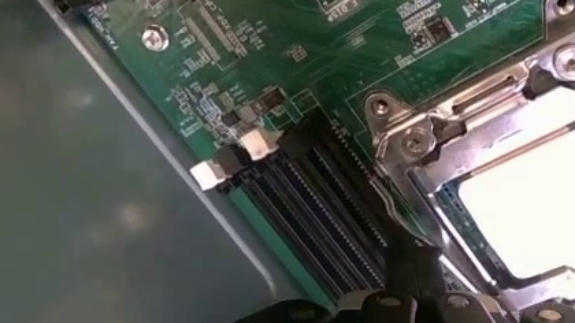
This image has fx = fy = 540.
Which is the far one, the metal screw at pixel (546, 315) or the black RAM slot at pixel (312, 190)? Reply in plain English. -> I'd go with the black RAM slot.
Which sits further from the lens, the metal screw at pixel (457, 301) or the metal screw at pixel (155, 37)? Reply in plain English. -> Probably the metal screw at pixel (155, 37).
